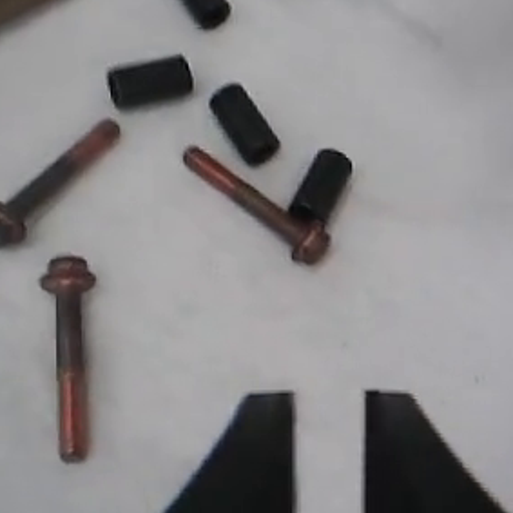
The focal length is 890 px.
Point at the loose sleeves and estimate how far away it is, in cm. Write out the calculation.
Pixel: (243, 125)
Edges: (219, 91), (269, 160)
Size in the image = √((269 − 219)² + (160 − 91)²) = 85 px
Physical size ≈ 3.8 cm
Distance = focal length × physical size / size in the image = 890 × 3.8 / 85 = 39.8 cm
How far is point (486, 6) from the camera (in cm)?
48.8
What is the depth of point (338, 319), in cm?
37.3
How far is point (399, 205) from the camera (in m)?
0.409
